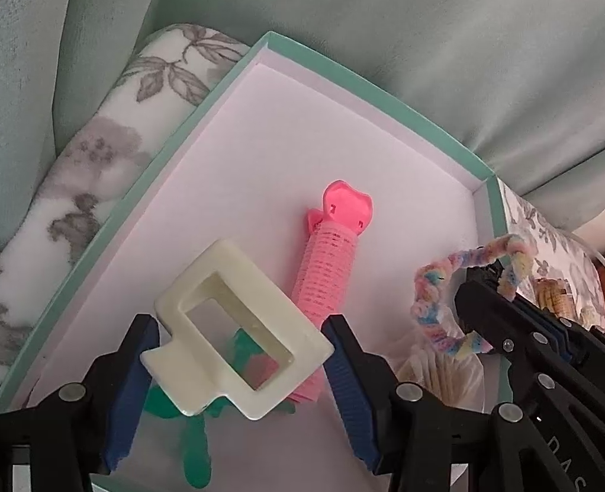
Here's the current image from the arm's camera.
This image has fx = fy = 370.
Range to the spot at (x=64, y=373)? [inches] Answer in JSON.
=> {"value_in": 4.4}
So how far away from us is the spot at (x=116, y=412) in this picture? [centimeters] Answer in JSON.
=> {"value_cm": 6.8}
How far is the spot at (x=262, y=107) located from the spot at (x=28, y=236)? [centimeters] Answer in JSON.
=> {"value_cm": 17.1}
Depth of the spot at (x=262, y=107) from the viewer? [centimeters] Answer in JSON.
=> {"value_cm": 23.6}
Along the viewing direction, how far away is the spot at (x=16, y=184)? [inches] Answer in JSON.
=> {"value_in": 4.4}
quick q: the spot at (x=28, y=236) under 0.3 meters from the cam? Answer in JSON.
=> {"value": true}
